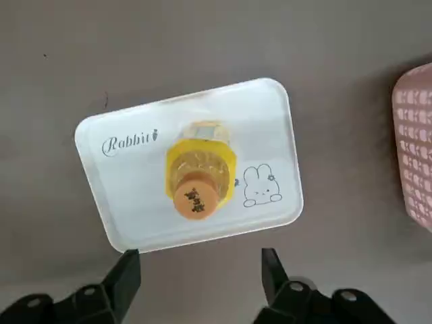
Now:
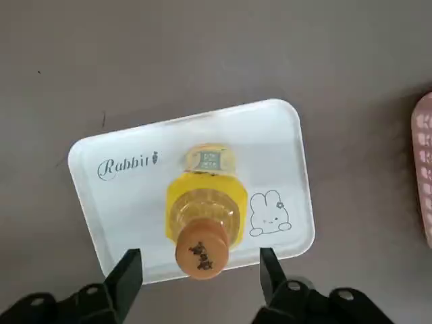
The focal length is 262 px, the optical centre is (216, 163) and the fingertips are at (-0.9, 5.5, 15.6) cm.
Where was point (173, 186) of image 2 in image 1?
[171, 150]
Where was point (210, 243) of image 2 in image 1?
[202, 189]
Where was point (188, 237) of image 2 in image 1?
[184, 185]
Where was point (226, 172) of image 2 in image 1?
[218, 139]
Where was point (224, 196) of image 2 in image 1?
[216, 157]
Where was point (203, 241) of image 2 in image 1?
[196, 188]
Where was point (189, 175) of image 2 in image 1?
[185, 141]
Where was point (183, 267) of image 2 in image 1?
[180, 211]
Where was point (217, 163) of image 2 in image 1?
[210, 133]
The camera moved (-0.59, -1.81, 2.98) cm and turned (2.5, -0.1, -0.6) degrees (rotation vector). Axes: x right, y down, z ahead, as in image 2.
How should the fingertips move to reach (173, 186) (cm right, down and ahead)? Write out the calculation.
Same point in image 1: (171, 150)
Lens distortion: small
Corrected for the turn = (171, 150) rotated by (-2.5, 0.1, 0.6) degrees = (172, 161)
Disparity in y = 161 - 186 = -25 px
Pixels from centre = 161 - 163 = -2 px
Depth = (focal length * move down - pixels from centre * move ahead) / disparity = (262 * (-1.81) - (-2) * 2.98) / (-25) = (-474.22 - (-5.96)) / (-25) = -468.26 / (-25) = 18.7 cm
Right of the camera = (x - centre x) * depth / focal length = (173 - 216) * 18.7 / 262 = -3.1 cm
Down from the camera = (y - centre y) * depth / focal length = (186 - 163) * 18.7 / 262 = 1.6 cm
Offset = (right, down, depth) - fingertips = (-3.1, 1.6, 18.7) - (-0.9, 5.5, 15.6) = (-2.2, -3.9, 3.1) cm
Would the fingertips close on that exact spot? no
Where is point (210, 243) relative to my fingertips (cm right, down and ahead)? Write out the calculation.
Same point in image 1: (202, 189)
Lens distortion: small
Corrected for the turn = (202, 189) rotated by (-2.5, 0.1, 0.6) degrees = (202, 200)
Disparity in y = 200 - 243 = -43 px
Pixels from centre = 200 - 163 = 37 px
Depth = (focal length * move down - pixels from centre * move ahead) / disparity = (262 * (-1.81) - 37 * 2.98) / (-43) = (-474.22 - 110.26) / (-43) = -584.48 / (-43) = 13.6 cm
Right of the camera = (x - centre x) * depth / focal length = (210 - 216) * 13.6 / 262 = -0.3 cm
Down from the camera = (y - centre y) * depth / focal length = (243 - 163) * 13.6 / 262 = 4.2 cm
Offset = (right, down, depth) - fingertips = (-0.3, 4.2, 13.6) - (-0.9, 5.5, 15.6) = (0.6, -1.3, -2.0) cm
Would the fingertips close on that exact spot? maybe
